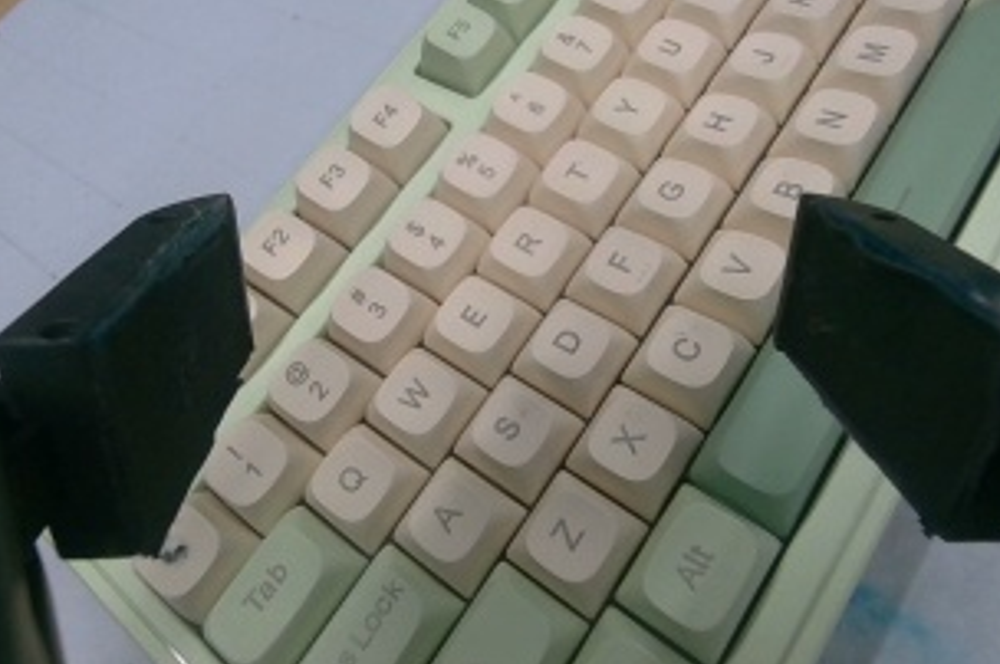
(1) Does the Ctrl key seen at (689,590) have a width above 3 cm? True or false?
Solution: false
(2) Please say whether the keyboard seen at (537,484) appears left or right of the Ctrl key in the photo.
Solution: left
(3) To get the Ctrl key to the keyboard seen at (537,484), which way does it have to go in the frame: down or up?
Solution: up
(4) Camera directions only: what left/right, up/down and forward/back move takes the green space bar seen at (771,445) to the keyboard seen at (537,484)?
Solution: left by 3.7 cm; down by 0.9 cm; forward by 0.9 cm
